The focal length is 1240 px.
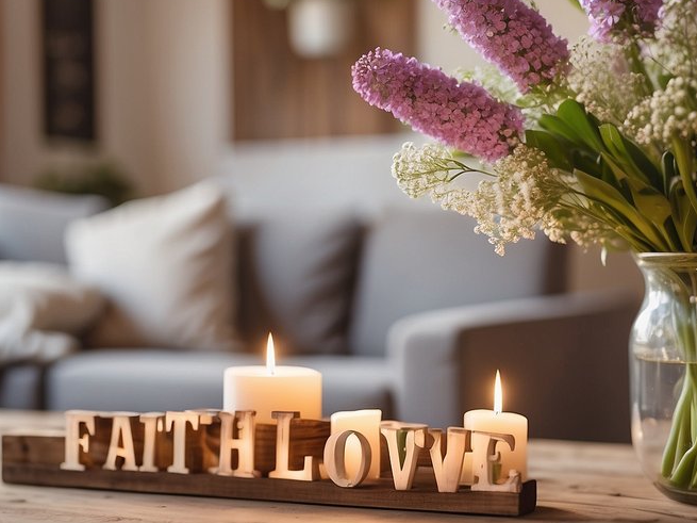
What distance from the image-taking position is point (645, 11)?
42.2 inches

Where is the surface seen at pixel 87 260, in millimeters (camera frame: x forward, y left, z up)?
(3389, 712, 3)

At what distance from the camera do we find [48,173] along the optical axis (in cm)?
458

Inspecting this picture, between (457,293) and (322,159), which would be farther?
(322,159)

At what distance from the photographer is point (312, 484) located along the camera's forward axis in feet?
3.98

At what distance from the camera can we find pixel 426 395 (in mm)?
2480

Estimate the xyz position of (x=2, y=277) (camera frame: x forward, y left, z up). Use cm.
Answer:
(311, 87, -4)

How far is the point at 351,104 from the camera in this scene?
4899 mm

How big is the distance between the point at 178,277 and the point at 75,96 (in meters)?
1.99

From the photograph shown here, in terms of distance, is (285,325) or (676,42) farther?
(285,325)

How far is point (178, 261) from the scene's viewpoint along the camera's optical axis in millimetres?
3286

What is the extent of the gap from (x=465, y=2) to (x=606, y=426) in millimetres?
2103

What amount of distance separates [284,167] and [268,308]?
5.54 ft

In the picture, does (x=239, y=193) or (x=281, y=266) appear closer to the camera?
(x=281, y=266)

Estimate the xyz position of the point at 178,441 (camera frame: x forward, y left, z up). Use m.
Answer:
(1.27, 0.17, -0.18)

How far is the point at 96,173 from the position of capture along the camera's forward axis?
463cm

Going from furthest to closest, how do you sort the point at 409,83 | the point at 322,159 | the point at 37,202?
the point at 322,159
the point at 37,202
the point at 409,83

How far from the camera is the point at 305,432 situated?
1.24 metres

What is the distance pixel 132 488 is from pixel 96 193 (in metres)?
3.41

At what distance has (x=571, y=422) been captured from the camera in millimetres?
2821

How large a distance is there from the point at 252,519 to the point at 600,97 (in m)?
0.49

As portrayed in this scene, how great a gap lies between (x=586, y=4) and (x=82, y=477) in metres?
0.71

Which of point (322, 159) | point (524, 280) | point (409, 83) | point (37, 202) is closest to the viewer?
point (409, 83)
